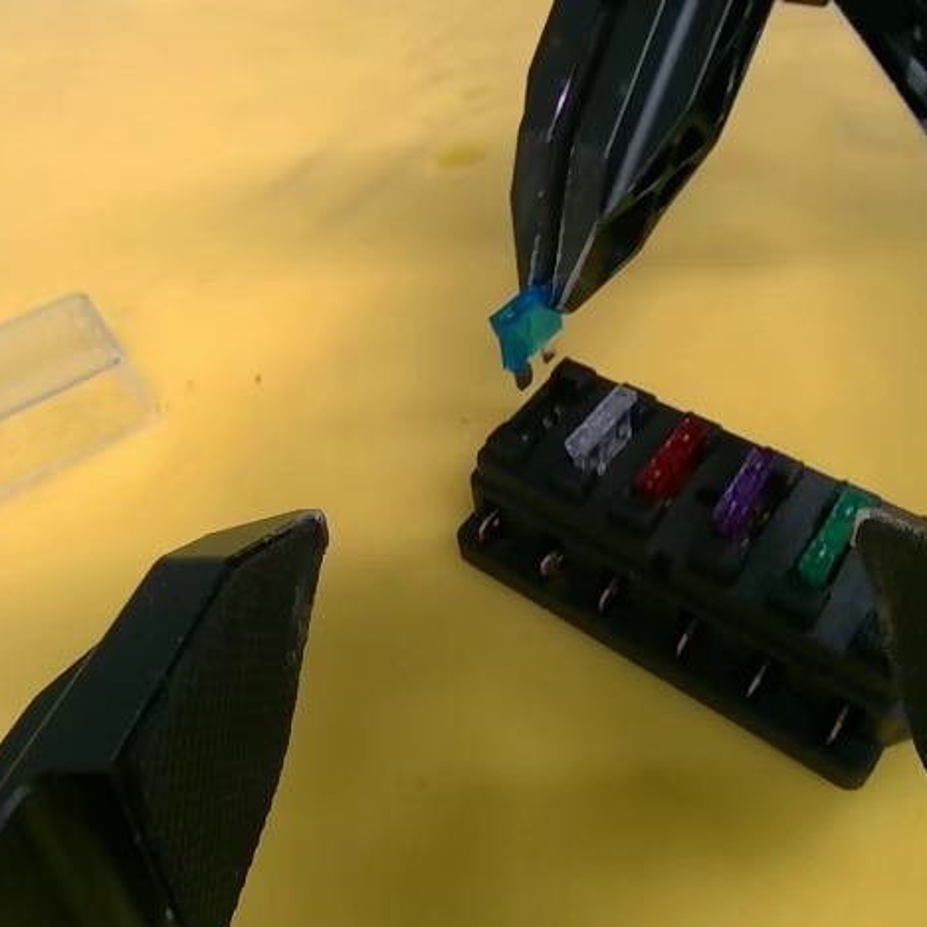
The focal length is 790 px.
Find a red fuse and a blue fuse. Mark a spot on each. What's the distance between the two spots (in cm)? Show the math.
Red fuse: pixel (664, 474), depth ≈ 15.5 cm
Blue fuse: pixel (527, 321), depth ≈ 14.4 cm
Difference across the image ≈ 3.9 cm
Depth difference = 15.5 − 14.4 = 1.1 cm
Straight-line distance = √(difference across the image² + depth difference²) = √(3.9² + 1.1²) = 4.1 cm
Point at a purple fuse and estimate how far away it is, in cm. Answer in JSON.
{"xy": [735, 514], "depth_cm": 14.7}
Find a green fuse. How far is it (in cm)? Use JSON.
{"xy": [823, 553], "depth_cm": 14.0}
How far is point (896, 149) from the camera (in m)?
0.286
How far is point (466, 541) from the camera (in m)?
0.173
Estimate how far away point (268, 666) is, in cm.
8.1
